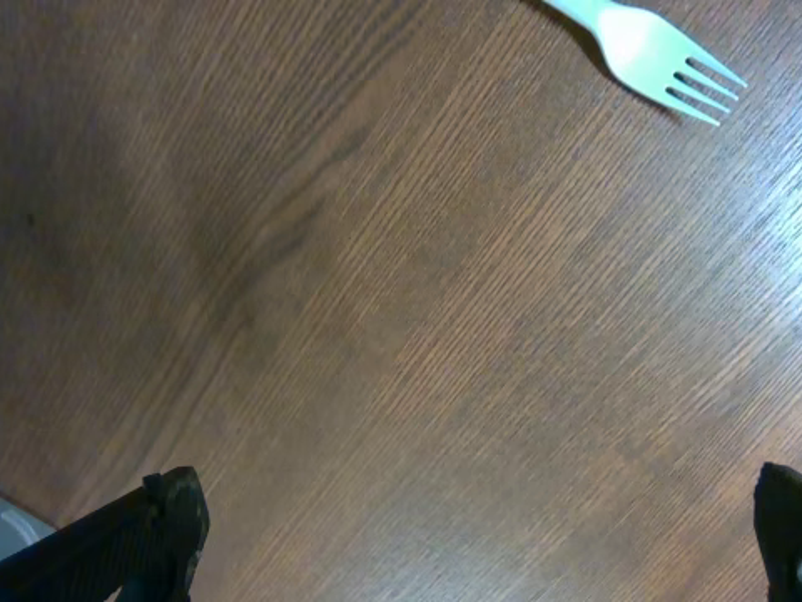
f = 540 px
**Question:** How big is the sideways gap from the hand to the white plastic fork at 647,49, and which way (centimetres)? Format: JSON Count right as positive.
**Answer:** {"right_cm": 7}

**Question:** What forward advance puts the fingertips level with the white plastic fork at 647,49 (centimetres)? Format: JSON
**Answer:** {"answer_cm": 15}

